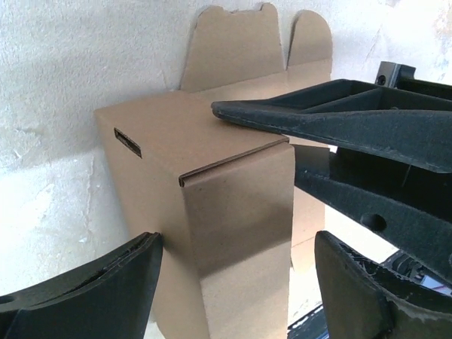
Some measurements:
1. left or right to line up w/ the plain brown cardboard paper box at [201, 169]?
Left, judging by the image.
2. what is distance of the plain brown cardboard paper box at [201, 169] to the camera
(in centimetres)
Maybe 11.3 centimetres.
